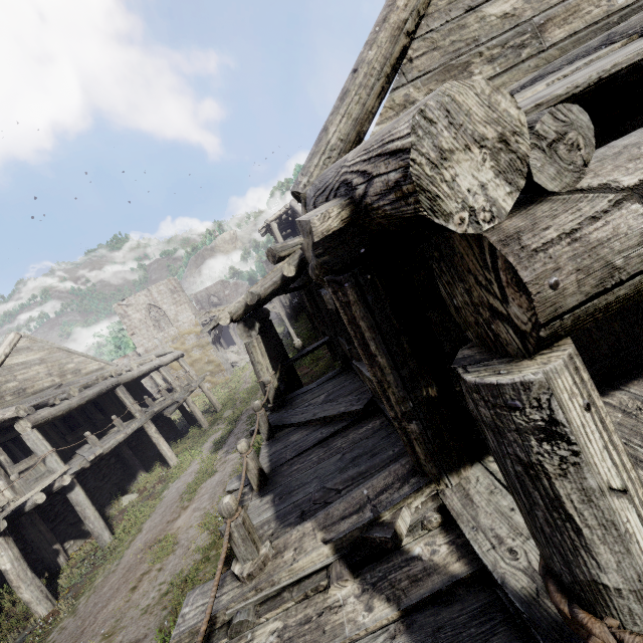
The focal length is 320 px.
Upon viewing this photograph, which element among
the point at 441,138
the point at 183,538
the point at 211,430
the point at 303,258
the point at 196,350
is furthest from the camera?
the point at 196,350

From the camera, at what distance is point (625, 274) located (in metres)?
1.03

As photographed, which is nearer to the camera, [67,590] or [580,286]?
[580,286]

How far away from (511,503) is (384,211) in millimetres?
2597

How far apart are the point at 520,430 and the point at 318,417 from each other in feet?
15.9

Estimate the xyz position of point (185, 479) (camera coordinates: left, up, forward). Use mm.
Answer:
(5197, -6041, 12273)

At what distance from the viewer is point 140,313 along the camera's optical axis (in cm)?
3028

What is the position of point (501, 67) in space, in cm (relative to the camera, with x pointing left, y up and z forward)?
(-195, 275, 348)

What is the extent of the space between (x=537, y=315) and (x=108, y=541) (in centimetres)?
1398

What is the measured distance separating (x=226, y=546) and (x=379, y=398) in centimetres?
211

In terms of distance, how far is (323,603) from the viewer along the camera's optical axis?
277 centimetres

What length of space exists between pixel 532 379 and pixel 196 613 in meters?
3.92

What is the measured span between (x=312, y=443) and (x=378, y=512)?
7.24 ft

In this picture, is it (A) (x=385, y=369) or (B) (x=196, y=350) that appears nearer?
(A) (x=385, y=369)

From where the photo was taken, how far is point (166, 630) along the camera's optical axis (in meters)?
5.23

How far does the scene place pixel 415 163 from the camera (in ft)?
3.22

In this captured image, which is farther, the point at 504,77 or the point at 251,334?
the point at 251,334

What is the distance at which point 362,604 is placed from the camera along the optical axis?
2.58 m

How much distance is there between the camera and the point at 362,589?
2703mm

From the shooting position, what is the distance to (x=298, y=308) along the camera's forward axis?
5403 centimetres

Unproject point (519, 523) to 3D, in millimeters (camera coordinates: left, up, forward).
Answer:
(-1473, -1503, 2387)

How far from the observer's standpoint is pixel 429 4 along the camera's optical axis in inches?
132

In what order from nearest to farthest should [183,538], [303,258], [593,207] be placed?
[593,207] < [303,258] < [183,538]
